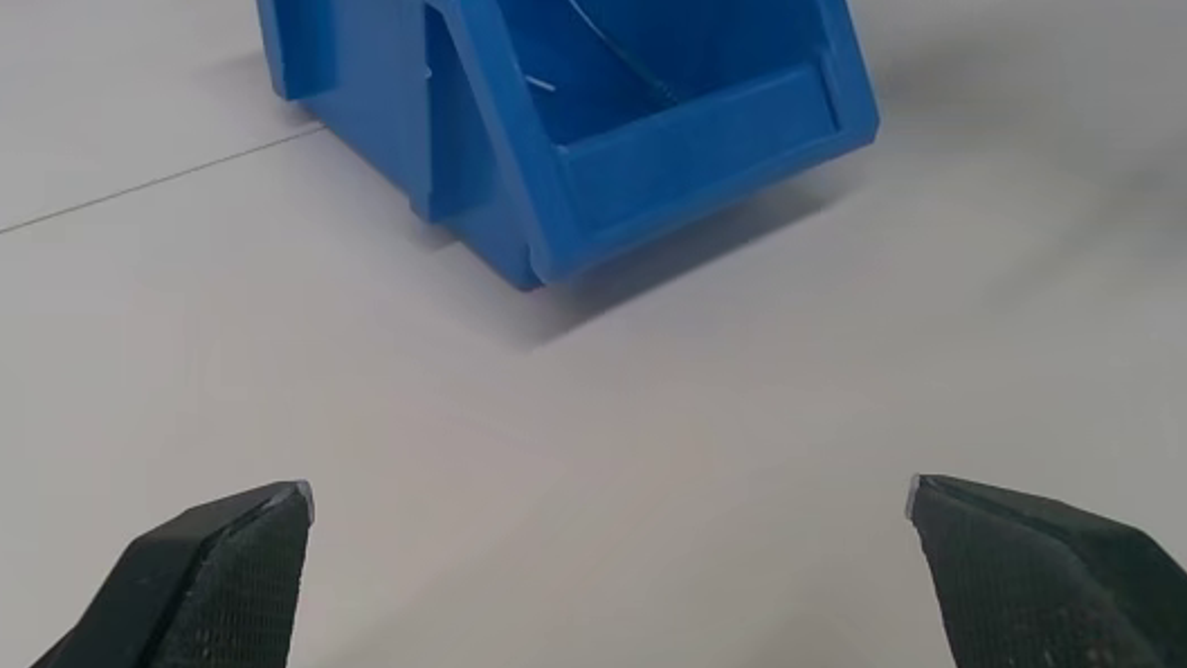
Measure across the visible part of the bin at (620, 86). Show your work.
Physical size ≈ 19.7 cm
Edges: (275, 86), (871, 86)
Size in the image = 871 - 275 = 596 px
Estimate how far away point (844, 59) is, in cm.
26.8
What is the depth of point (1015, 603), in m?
0.080
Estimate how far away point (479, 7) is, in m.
0.212
